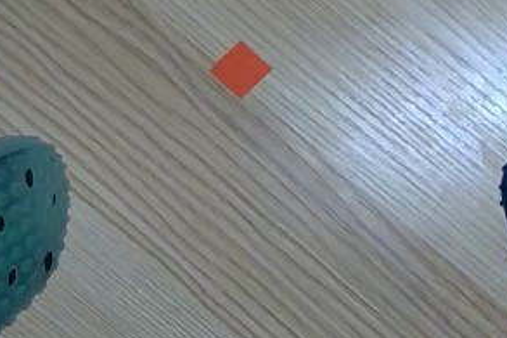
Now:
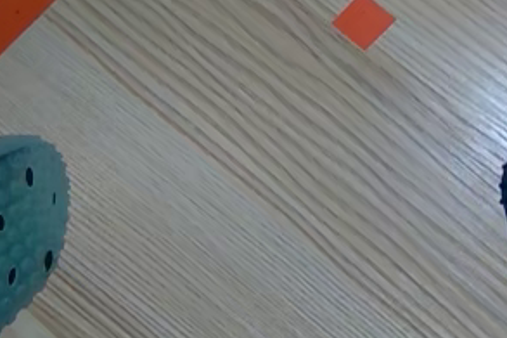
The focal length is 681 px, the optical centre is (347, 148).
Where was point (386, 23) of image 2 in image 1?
[263, 72]
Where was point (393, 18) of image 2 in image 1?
[270, 67]
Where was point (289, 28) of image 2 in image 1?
[166, 73]
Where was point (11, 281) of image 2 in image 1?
on the gripper
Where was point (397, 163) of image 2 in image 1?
[268, 210]
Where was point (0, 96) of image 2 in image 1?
out of view
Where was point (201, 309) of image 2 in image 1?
out of view
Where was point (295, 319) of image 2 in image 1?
out of view
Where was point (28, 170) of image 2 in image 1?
on the gripper
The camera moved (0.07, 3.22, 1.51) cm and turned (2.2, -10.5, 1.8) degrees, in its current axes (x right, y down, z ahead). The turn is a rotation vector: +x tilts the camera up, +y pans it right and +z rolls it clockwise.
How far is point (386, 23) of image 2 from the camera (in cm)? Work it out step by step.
Match in image 1: (263, 72)
Lens distortion: small
Corrected for the turn = (263, 72) rotated by (-2.2, 10.5, -1.8) degrees = (386, 100)
Parallax in y = 100 − 23 = 77 px
Pixels from centre = 100 − 148 = -48 px
Depth = (focal length × move down − pixels from centre × move ahead) / parallax = (681 × 3.22 − (-48) × 1.51) / 77 = (2192.82 − (-72.48)) / 77 = 2265.3 / 77 = 29.4 cm
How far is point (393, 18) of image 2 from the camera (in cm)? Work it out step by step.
Match in image 1: (270, 67)
Lens distortion: small
Corrected for the turn = (270, 67) rotated by (-2.2, 10.5, -1.8) degrees = (393, 94)
Parallax in y = 94 − 18 = 76 px
Pixels from centre = 94 − 148 = -54 px
Depth = (focal length × move down − pixels from centre × move ahead) / parallax = (681 × 3.22 − (-54) × 1.51) / 76 = (2192.82 − (-81.54)) / 76 = 2274.36 / 76 = 29.9 cm
